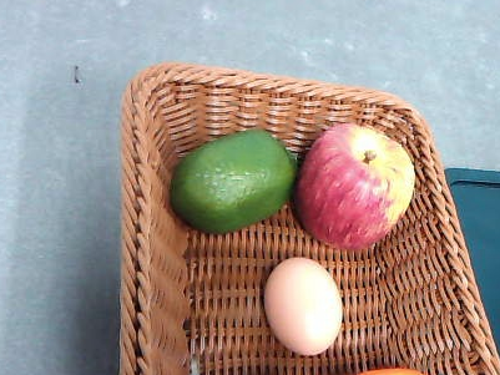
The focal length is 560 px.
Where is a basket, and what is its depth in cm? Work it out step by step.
Position in the image: (190, 290)
Edges: (123, 247), (467, 252)
Apparent size = sqrt((467 - 123)^2 + (252 - 247)^2) = 344 px
Physical size ≈ 19.8 cm
Depth = focal length * physical size / apparent size = 560 * 19.8 / 344 = 32.2 cm
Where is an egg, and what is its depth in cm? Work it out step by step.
Position in the image: (301, 293)
Edges: (303, 258), (303, 354)
Apparent size = 354 - 258 = 96 px
Physical size ≈ 5.5 cm
Depth = focal length * physical size / apparent size = 560 * 5.5 / 96 = 32.1 cm
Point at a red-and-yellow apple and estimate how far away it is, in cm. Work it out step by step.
Position in the image: (353, 191)
Edges: (320, 240), (385, 135)
Apparent size = sqrt((385 - 320)^2 + (240 - 135)^2) = 123 px
Physical size ≈ 7.7 cm
Depth = focal length * physical size / apparent size = 560 * 7.7 / 123 = 35.1 cm
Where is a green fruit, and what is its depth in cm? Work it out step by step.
Position in the image: (235, 181)
Edges: (174, 206), (294, 157)
Apparent size = sqrt((294 - 174)^2 + (206 - 157)^2) = 130 px
Physical size ≈ 7.7 cm
Depth = focal length * physical size / apparent size = 560 * 7.7 / 130 = 33.2 cm
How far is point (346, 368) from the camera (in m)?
0.343
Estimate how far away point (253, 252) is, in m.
0.361
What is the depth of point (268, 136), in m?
0.339
